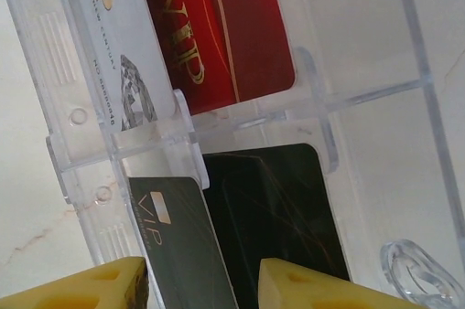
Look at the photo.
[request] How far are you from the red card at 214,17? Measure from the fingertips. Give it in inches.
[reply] around 2.6 in
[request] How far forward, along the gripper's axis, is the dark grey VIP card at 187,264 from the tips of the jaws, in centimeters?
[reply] around 0.6 cm
